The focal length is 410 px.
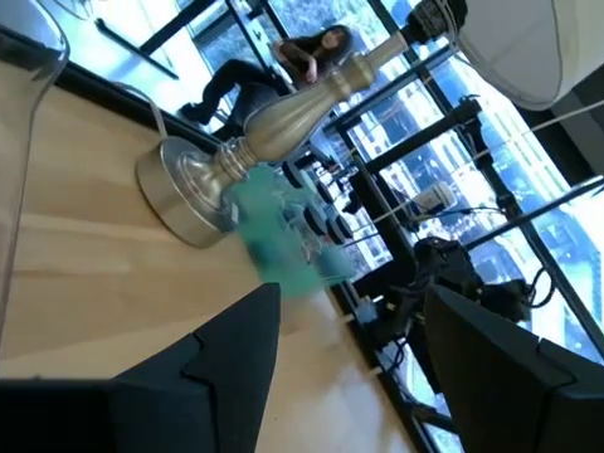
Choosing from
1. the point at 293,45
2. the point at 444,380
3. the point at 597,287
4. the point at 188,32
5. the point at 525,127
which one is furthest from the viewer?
the point at 188,32

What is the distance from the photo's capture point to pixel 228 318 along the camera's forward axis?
82 millimetres

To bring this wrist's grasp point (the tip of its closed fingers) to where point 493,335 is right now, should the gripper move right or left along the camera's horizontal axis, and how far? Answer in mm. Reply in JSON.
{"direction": "right", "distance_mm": 22}

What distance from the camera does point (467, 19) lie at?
390 millimetres

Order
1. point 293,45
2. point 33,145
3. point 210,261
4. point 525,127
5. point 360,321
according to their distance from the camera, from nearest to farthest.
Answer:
1. point 33,145
2. point 210,261
3. point 360,321
4. point 293,45
5. point 525,127

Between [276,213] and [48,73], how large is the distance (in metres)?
0.28

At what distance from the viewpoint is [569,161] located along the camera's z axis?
3277 millimetres

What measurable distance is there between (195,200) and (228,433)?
0.37 m

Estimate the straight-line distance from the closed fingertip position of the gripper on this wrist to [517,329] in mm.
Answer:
43

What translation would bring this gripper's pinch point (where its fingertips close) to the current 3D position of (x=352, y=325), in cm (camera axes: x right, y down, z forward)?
(8.3, 16.7, 65.8)

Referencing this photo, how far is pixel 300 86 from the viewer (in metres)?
2.68

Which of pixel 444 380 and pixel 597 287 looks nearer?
pixel 444 380

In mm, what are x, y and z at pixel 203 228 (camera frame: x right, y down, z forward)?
(-101, 2, 422)

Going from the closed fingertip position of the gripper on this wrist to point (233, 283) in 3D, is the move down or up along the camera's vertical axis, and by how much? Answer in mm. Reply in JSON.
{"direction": "down", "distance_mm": 45}

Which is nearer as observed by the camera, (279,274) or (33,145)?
(33,145)

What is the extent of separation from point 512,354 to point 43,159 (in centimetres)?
34.8

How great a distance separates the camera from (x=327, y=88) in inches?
16.06

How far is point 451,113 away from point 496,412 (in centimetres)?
131.7

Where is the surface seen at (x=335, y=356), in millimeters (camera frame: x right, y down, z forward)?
(51, 200, 621)

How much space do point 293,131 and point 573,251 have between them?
352.9 centimetres

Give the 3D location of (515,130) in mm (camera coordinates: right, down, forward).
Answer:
(1805, -814, 3388)

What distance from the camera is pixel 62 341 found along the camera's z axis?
24.6cm

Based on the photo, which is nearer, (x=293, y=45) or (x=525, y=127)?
(x=293, y=45)

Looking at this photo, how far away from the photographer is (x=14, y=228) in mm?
260

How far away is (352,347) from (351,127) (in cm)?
327.1

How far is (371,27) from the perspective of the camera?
11.501ft

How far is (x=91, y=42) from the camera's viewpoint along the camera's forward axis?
231.2 centimetres
